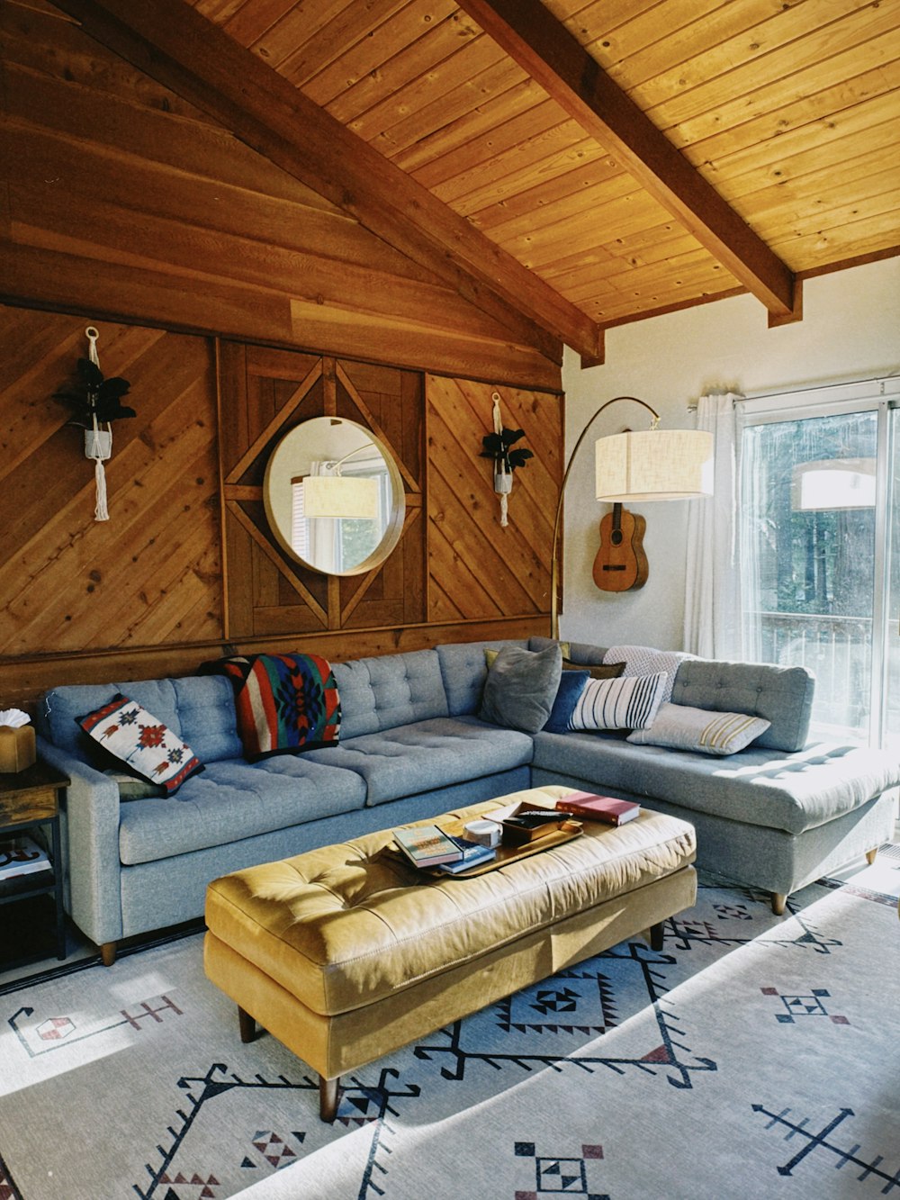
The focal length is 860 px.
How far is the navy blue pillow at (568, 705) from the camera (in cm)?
430.1
